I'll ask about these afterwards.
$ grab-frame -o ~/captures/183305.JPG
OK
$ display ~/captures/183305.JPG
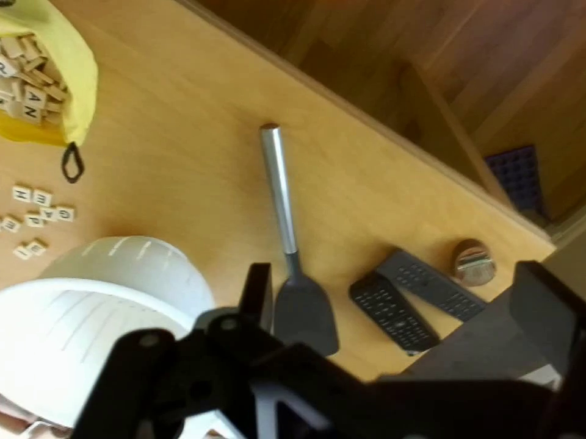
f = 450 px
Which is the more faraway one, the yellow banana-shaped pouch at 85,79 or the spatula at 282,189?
the spatula

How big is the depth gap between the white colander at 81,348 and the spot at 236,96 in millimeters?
120 millimetres

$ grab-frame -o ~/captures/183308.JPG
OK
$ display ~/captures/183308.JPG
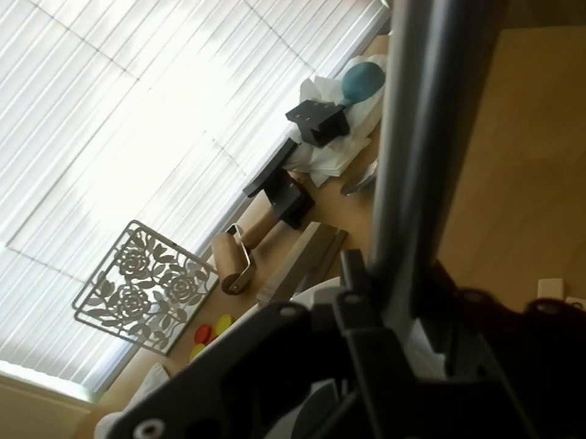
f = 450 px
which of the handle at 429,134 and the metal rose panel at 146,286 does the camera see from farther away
the metal rose panel

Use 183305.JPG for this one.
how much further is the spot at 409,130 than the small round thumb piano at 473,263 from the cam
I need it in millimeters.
755 millimetres

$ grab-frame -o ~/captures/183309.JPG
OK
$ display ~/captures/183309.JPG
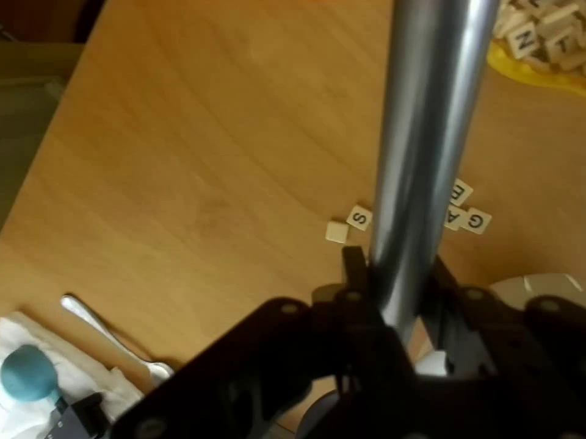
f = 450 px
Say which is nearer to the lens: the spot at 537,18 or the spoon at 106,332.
the spot at 537,18

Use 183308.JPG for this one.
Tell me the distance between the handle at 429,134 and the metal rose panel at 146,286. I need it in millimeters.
670 millimetres

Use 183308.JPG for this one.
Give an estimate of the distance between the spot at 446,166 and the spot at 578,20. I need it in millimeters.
1078 millimetres

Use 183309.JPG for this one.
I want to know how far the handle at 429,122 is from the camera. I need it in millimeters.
99 millimetres

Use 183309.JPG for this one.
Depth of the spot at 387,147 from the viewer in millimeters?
110 millimetres

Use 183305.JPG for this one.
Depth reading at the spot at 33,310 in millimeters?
530 millimetres

